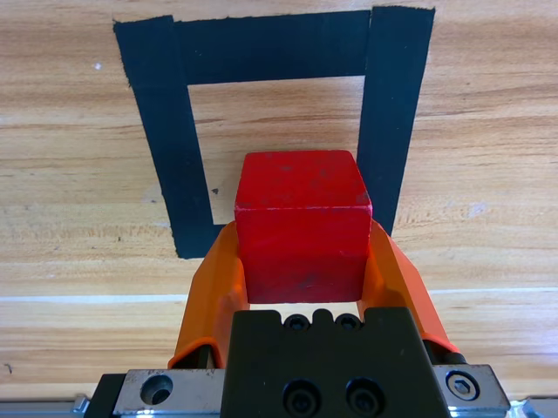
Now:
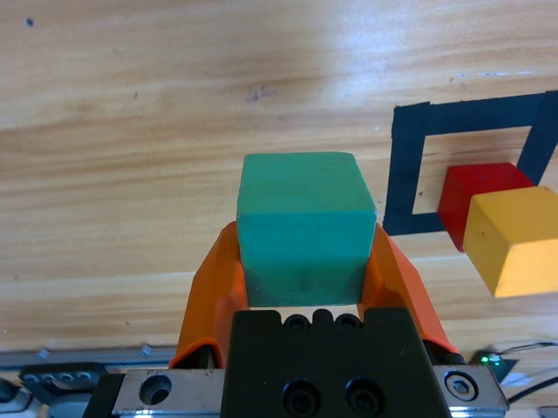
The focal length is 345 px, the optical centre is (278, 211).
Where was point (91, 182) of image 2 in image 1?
out of view
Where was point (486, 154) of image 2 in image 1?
[303, 126]
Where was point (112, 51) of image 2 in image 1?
out of view
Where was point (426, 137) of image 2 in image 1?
[190, 87]
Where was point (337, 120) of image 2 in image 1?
[21, 45]
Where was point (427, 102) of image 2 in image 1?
[168, 16]
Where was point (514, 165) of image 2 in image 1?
[355, 148]
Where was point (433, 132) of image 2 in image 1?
[199, 79]
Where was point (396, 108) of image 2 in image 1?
[116, 26]
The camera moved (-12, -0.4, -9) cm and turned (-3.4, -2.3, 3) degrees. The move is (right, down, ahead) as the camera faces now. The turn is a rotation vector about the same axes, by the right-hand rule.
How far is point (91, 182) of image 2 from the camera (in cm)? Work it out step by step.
In image 1: out of view, so can't triangulate
Depth: about 23.4 cm
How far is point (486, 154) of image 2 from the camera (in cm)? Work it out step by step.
In image 1: (303, 126)
Lens distortion: small
Without the rotation = (303, 126) rotated by (3.4, 2.3, -3) degrees = (312, 102)
Shift in x = 312 - 486 = -174 px
Pixels from centre = 312 - 278 = 34 px
Depth = (focal length * move right - pixels from centre * move ahead) / shift = (345 * (-12) - 34 * (-9)) / (-174) = (-4140 - (-306)) / (-174) = -3834 / (-174) = 22.0 cm
